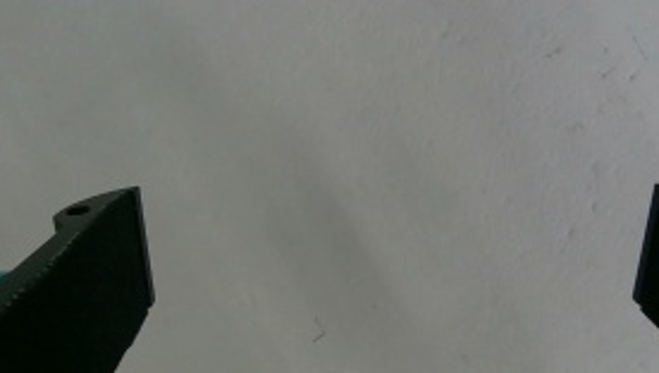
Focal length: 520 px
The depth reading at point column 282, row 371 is 7.3 inches.
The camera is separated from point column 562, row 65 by 7.1 inches.
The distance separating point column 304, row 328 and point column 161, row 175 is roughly 2.9 inches.
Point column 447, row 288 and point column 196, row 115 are 4.2 inches apart.
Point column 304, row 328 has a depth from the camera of 7.3 inches.
